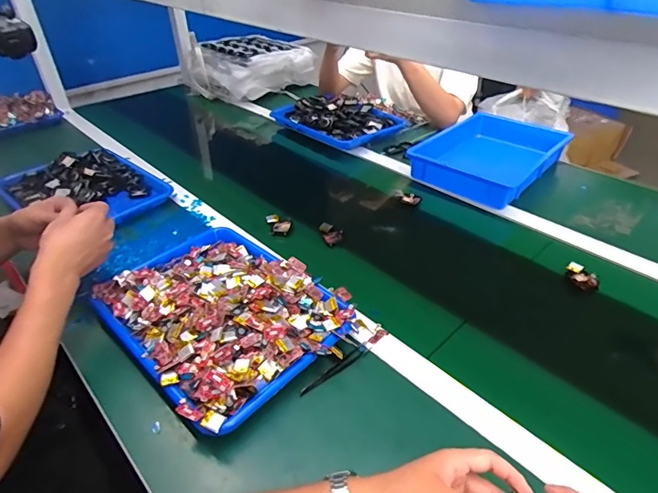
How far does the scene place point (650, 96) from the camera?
287 mm

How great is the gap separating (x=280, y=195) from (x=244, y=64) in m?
0.66

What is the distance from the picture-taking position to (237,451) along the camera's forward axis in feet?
1.58

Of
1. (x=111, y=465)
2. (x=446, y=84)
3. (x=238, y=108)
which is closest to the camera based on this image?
(x=111, y=465)

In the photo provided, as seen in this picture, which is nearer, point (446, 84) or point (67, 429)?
point (67, 429)

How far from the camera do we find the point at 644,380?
1072 millimetres

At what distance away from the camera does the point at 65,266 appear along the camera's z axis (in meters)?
0.53

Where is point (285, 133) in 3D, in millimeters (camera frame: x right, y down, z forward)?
(-128, -327, 1250)

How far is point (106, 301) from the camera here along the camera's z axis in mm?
631

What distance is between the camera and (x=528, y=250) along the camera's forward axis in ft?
2.58

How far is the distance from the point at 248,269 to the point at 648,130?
239.6cm

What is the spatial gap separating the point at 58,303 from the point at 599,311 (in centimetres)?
122.4

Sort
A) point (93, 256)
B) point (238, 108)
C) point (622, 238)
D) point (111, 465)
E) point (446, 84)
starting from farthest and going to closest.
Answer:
point (238, 108) > point (446, 84) > point (622, 238) > point (111, 465) > point (93, 256)

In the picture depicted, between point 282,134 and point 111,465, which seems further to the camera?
point 282,134

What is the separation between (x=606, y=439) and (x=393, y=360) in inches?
10.08

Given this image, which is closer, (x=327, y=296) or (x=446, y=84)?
(x=327, y=296)

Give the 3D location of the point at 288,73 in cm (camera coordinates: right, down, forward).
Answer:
(-12.9, -54.1, 135.0)

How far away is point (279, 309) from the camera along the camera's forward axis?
0.57m

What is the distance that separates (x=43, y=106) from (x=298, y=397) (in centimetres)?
118.6

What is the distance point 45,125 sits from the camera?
1260 mm

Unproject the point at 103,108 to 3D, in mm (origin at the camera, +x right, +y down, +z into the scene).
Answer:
(-748, -459, 1431)

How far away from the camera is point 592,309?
115.9 cm

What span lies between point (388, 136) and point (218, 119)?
24.22 inches
